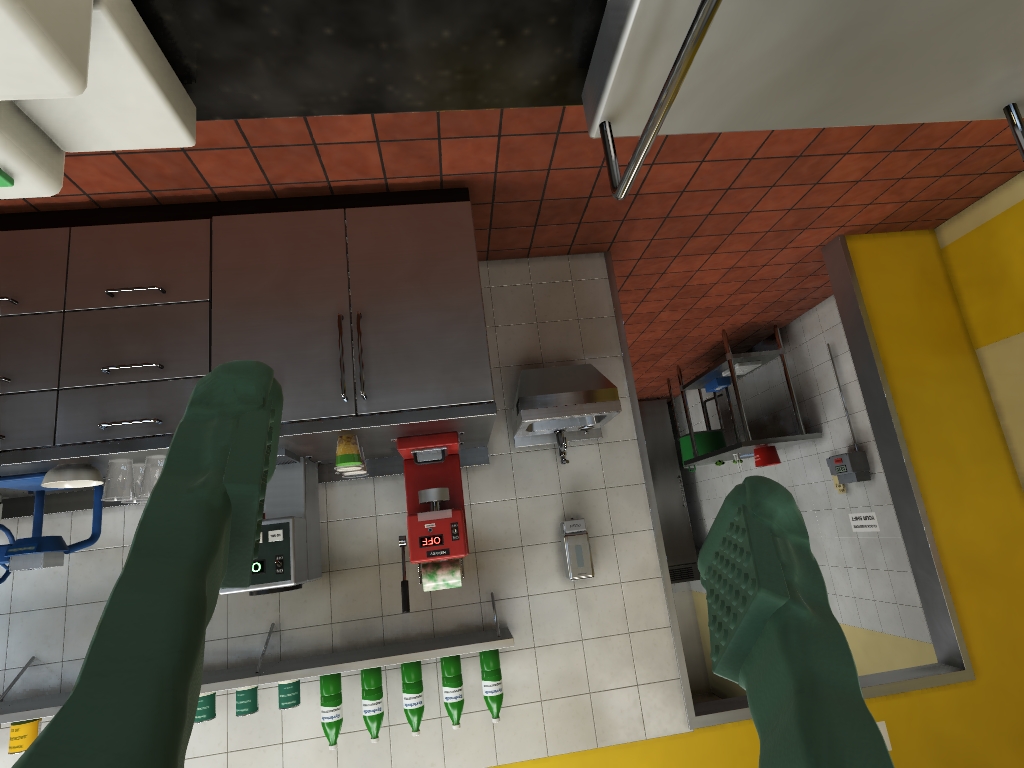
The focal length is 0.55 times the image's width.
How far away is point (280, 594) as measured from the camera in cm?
231.7

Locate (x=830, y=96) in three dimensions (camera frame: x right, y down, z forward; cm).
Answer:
(26.6, -24.0, 48.0)

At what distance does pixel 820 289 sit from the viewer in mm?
3761

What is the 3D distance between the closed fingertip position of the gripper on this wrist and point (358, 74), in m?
0.45

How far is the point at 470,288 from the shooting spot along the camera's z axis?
1993 mm

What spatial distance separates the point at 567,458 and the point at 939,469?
177.9 cm

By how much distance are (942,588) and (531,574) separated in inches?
72.34

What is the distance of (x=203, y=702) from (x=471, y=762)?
3.324 feet

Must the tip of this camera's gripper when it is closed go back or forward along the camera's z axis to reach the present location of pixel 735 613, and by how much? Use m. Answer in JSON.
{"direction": "back", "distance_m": 0.027}

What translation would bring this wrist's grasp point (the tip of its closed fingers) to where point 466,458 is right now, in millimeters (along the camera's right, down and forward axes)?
(-197, 304, 2373)

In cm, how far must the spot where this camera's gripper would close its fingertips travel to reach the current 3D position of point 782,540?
6.0

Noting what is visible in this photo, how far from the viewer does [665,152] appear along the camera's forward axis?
2123mm

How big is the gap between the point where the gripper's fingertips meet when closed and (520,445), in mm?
2425

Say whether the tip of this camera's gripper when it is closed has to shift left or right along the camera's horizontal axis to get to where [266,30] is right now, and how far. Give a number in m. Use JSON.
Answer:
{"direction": "left", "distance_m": 0.179}

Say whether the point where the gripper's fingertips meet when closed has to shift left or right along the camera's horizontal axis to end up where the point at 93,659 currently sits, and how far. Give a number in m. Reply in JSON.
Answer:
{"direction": "left", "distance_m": 0.043}

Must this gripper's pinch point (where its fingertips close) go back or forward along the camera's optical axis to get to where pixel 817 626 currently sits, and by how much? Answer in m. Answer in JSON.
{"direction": "back", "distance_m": 0.037}

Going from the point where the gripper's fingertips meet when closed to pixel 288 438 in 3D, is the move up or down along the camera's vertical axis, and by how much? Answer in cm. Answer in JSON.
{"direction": "down", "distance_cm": 15.4}

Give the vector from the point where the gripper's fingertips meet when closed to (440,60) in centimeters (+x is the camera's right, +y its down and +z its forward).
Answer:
(-5.7, -28.4, 33.4)

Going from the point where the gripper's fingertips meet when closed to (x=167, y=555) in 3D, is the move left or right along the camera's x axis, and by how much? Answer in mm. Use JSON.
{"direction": "left", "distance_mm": 44}

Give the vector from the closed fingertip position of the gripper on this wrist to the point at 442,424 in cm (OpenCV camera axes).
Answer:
(-23.2, 11.6, 180.1)
